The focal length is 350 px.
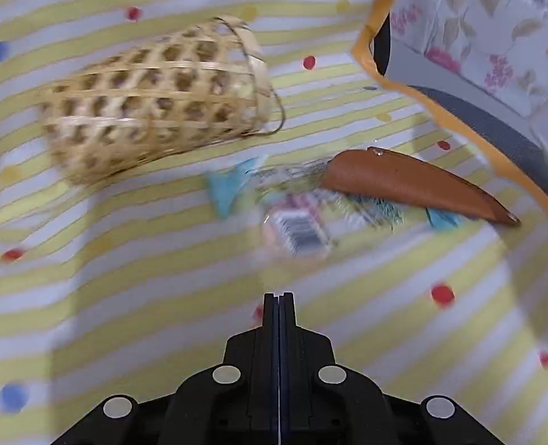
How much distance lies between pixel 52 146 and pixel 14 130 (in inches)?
2.78

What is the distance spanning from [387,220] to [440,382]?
10.3 cm

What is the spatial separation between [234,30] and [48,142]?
0.126 metres

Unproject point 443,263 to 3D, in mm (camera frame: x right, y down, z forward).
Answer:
(100, 24, 186)

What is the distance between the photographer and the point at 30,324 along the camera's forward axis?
0.448 feet

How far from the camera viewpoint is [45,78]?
180 mm

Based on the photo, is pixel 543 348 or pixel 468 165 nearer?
pixel 543 348

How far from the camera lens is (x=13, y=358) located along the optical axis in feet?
0.399

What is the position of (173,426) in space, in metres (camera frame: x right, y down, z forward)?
(-0.020, 0.041, 0.060)

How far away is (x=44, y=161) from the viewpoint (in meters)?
0.219

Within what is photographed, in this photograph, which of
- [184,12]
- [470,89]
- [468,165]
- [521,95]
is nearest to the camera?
[184,12]

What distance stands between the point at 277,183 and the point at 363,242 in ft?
0.215

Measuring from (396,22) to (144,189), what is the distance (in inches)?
21.86

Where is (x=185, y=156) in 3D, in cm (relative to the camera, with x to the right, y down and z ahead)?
(-6.0, -4.4, 22.7)

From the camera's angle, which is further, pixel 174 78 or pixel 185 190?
pixel 185 190

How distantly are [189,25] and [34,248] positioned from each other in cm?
18.4

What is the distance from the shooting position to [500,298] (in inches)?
6.75

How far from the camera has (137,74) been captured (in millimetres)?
169

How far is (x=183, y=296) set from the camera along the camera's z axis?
0.512ft

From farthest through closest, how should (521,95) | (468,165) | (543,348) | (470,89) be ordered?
(470,89)
(521,95)
(468,165)
(543,348)

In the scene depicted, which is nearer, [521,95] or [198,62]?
[198,62]

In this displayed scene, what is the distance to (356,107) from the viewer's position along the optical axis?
0.293 m

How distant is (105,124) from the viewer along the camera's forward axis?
0.167 meters
